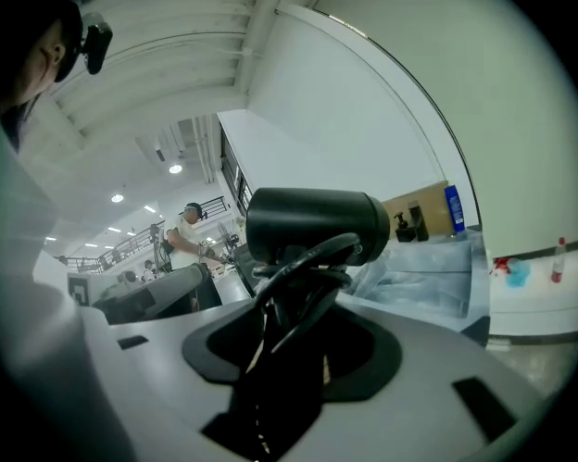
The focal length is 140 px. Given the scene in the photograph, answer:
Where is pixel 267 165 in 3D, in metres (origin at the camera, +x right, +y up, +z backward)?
(-0.259, 0.782, -1.565)

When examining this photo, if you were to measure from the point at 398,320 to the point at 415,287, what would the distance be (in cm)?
59.8

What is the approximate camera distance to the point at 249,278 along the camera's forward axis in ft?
4.308

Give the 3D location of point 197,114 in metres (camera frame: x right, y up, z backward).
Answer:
(-0.971, 1.241, -1.074)

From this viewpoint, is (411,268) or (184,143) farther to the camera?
(184,143)

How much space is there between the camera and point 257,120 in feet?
4.308

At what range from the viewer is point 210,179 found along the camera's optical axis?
17.692ft

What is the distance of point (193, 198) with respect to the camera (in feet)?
16.875

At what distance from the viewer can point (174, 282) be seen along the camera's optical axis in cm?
11.3

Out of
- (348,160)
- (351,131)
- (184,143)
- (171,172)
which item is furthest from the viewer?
(171,172)

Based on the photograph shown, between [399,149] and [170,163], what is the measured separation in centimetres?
612.9

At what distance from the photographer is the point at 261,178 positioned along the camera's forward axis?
1837 mm

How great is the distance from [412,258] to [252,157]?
2.052 m

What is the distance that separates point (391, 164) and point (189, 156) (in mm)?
5934

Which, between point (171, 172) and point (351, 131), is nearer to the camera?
point (351, 131)

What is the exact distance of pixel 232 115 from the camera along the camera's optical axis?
1.782m

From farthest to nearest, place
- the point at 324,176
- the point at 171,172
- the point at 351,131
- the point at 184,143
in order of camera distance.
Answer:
the point at 171,172, the point at 184,143, the point at 324,176, the point at 351,131

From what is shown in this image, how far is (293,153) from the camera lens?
1.109m

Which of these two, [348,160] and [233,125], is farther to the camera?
[233,125]

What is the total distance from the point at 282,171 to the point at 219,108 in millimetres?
1047

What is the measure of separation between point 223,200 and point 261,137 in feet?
15.813

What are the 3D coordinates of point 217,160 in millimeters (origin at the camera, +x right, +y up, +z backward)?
(-2630, 2582, -4503)

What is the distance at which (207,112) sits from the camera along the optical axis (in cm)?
111.7
